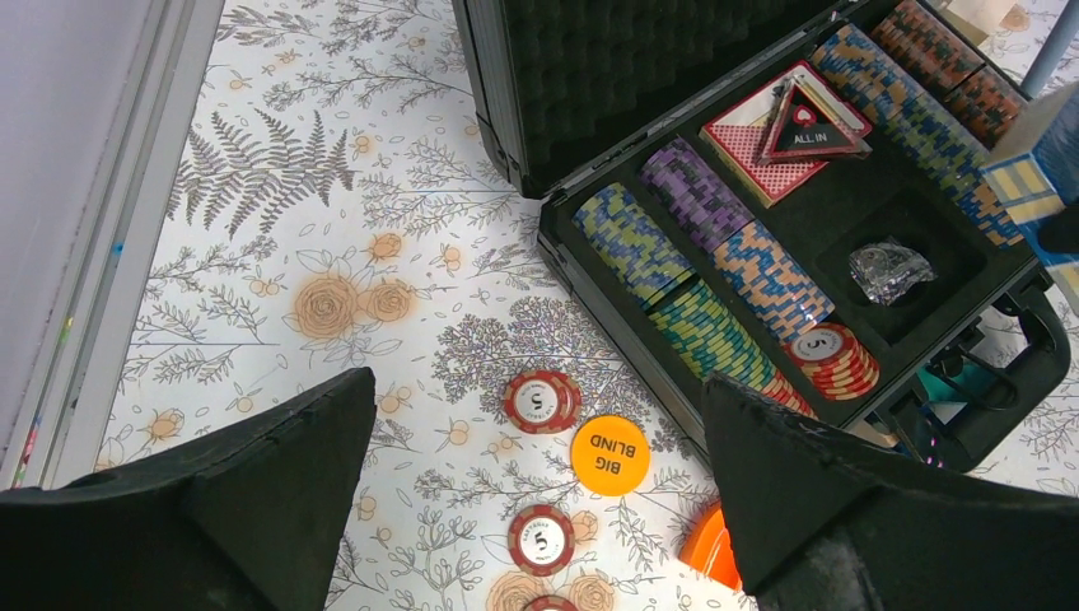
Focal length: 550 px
Q1. What's the minimum gripper opening that fits around the orange chip @ x=608, y=452?
A) 10.3 centimeters
B) 14.9 centimeters
C) 7.0 centimeters
D) 4.8 centimeters
A1. D

Q2. I want to know how far the orange chip @ x=608, y=452 is from the camera.
A) 17.1 centimeters
B) 33.8 centimeters
A2. B

Q3. What's the distance between the black case @ x=605, y=75 and the orange chip @ x=608, y=452?
A) 13.9 centimeters
B) 22.3 centimeters
C) 8.7 centimeters
A3. B

